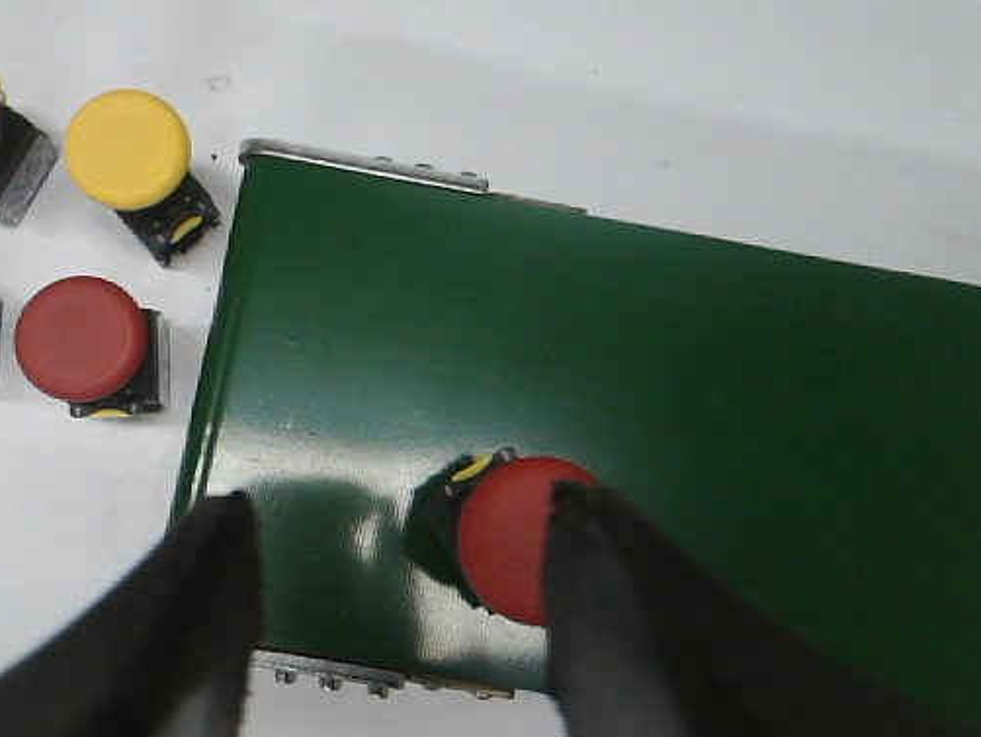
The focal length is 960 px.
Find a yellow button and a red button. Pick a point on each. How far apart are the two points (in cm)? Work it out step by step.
Yellow button: at (127, 141), depth ≈ 29.5 cm
Red button: at (83, 337), depth ≈ 28.5 cm
Gap across the image ≈ 6.1 cm
Depth gap = 29.5 - 28.5 = 1.0 cm
Straight-line distance = √(gap across the image² + depth gap²) = √(6.1² + 1.0²) = 6.2 cm
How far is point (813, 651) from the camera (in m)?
0.08
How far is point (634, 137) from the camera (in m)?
0.39
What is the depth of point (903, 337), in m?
0.31
